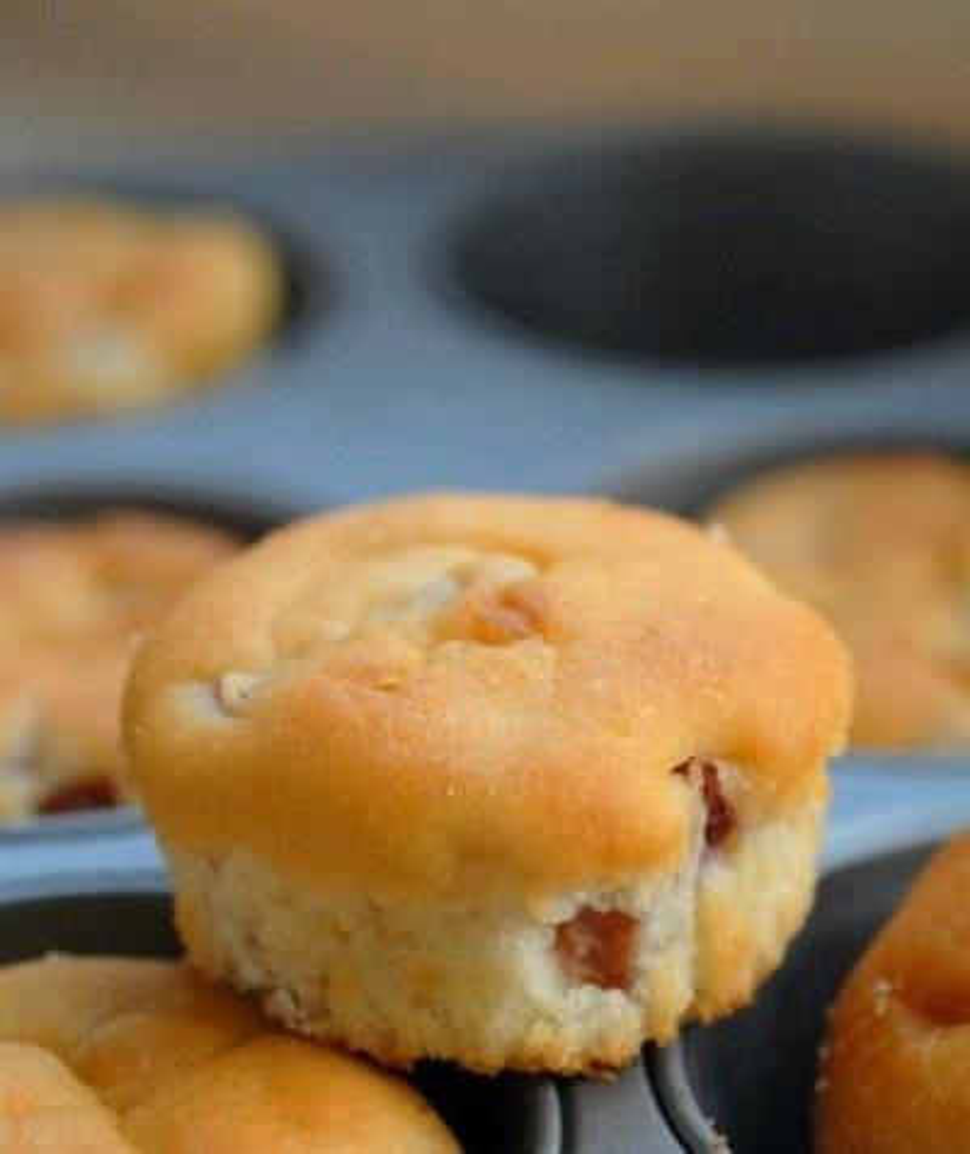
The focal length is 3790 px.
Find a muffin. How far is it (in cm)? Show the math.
Position in the image: (488, 777)
Opposite edges: (134, 772), (823, 781)
Size in pixels = sqrt((823 - 134)^2 + (781 - 772)^2) = 689 px
Actual size: about 6.9 cm
Distance from the camera = focal length * actual size / size in pixels = 3790 * 6.9 / 689 = 38.0 cm
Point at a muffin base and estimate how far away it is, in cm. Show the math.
Position in the image: (500, 956)
Opposite edges: (200, 966), (786, 941)
Size in pixels = sqrt((786 - 200)^2 + (966 - 941)^2) = 587 px
Actual size: about 5.9 cm
Distance from the camera = focal length * actual size / size in pixels = 3790 * 5.9 / 587 = 38.1 cm
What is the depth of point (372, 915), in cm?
37.4
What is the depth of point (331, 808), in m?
0.370
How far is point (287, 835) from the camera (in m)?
0.374
